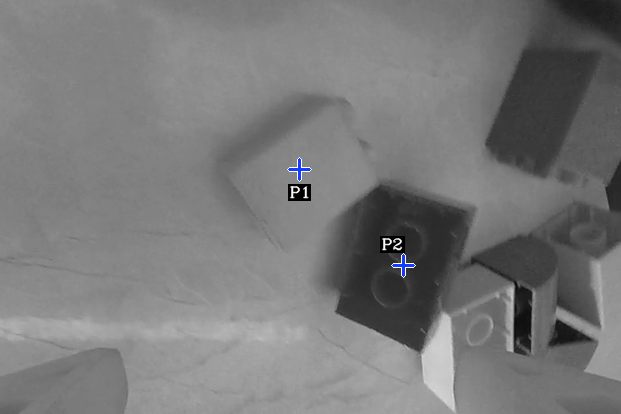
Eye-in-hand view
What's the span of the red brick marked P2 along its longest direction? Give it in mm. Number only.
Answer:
48
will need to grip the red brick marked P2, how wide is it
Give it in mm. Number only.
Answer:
32
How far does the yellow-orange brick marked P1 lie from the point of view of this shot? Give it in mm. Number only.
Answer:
128
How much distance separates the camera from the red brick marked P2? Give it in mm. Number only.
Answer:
145
